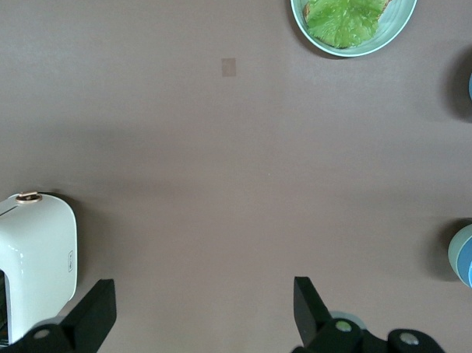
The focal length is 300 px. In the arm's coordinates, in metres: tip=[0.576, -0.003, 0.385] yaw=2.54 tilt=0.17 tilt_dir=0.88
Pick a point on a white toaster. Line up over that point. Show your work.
White toaster: at (26, 244)
Going straight down, the gripper lands at: (222, 149)
Offset right in the picture ≈ -0.286 m
Offset up in the picture ≈ -0.109 m
Picture right, in the arm's axes = (cos(yaw), sin(yaw)) = (cos(2.54), sin(2.54)) = (-0.824, 0.566)
Picture up, in the arm's axes = (-sin(yaw), cos(yaw)) = (-0.566, -0.824)
Move = offset right × picture right + offset up × picture up = -0.286 × (-0.824, 0.566) + (-0.109) × (-0.566, -0.824) = (0.297, -0.072) m
Target = tip + move = (0.576, -0.003) + (0.297, -0.072) = (0.873, -0.075) m
Distance to move = √(0.297² + (-0.072)²) = 0.306 m
Already lined up (within 0.02 m)? 0.306 ≥ 0.02, so no
